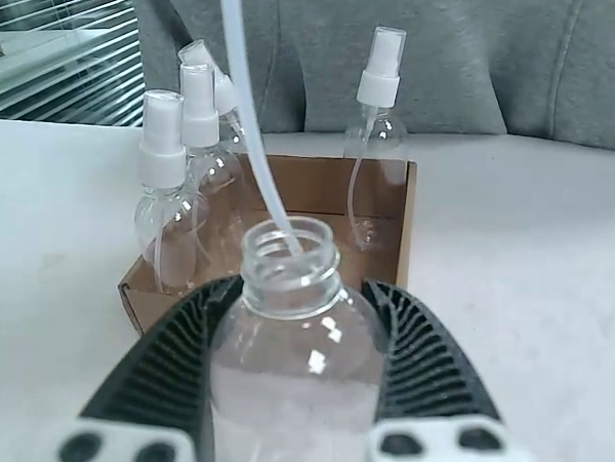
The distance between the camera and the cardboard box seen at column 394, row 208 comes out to 34.1 centimeters.
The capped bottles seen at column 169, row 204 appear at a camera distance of 23.1 centimeters.
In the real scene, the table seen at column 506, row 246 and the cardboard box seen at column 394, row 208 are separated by 8.5 centimeters, point to point.
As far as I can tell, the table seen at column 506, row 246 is 33.4 centimeters from the camera.
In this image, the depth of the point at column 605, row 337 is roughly 26.5 centimeters.
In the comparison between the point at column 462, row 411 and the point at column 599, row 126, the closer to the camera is the point at column 462, row 411.
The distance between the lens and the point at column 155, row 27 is 43.6 centimeters.
